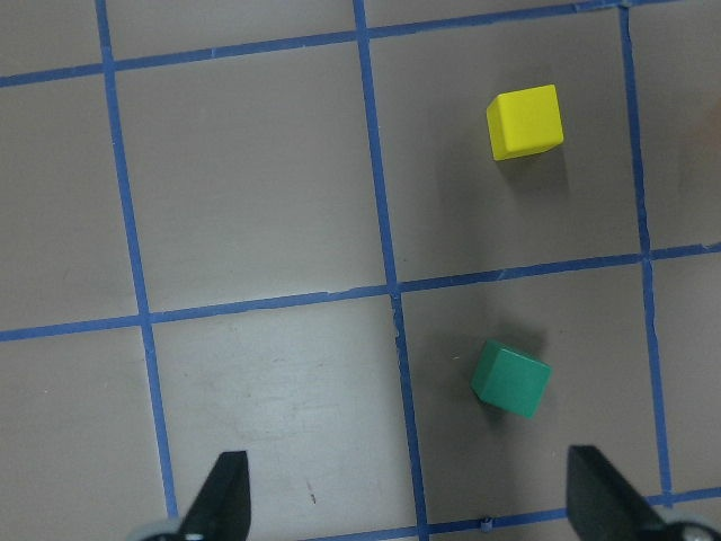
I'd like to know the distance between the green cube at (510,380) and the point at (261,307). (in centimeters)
23.8 cm.

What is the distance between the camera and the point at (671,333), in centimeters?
50.2 cm.

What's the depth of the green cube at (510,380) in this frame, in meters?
0.452 m.

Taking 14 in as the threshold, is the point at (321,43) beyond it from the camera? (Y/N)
Y.

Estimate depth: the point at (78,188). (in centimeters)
49.5 cm.

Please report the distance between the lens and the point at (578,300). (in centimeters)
50.0 cm.

